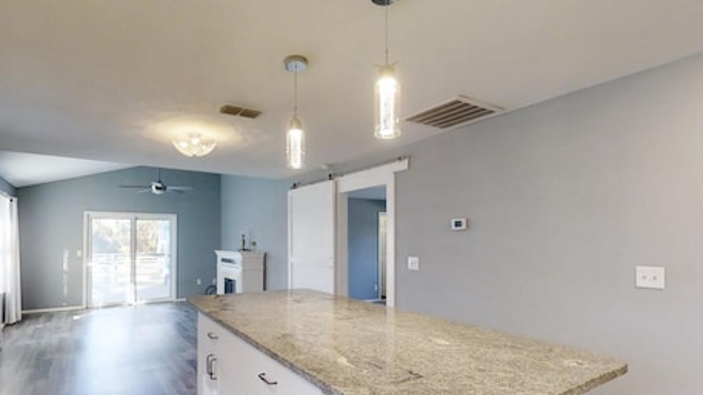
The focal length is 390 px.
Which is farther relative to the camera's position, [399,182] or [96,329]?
[96,329]

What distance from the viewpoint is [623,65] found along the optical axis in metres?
2.45

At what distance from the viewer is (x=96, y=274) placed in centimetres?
721

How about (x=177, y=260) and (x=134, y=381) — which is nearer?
(x=134, y=381)

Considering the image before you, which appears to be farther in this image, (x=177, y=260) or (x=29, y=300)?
(x=177, y=260)

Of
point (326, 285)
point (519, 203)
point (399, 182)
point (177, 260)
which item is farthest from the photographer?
point (177, 260)

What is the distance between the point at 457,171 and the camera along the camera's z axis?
3.51 meters

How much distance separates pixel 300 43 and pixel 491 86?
131 centimetres

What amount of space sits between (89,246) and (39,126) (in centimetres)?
533

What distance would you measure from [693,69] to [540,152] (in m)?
0.82

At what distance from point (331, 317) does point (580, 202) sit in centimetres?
179

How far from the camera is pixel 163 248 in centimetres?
812

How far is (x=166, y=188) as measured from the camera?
767 centimetres

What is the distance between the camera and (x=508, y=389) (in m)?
1.12

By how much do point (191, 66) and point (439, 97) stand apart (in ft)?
5.26

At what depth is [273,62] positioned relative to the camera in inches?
83.9

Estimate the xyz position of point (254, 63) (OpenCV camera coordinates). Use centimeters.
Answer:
(-54, -72, 213)

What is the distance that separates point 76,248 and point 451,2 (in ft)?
26.7

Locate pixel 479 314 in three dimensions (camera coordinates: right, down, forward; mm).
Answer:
(988, 946, 3225)

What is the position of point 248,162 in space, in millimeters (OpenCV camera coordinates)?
(-1271, -417, 4632)

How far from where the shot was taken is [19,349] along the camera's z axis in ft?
13.5

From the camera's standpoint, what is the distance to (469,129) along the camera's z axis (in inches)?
135

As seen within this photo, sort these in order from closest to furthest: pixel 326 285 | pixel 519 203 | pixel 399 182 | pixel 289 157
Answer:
pixel 289 157 < pixel 519 203 < pixel 399 182 < pixel 326 285
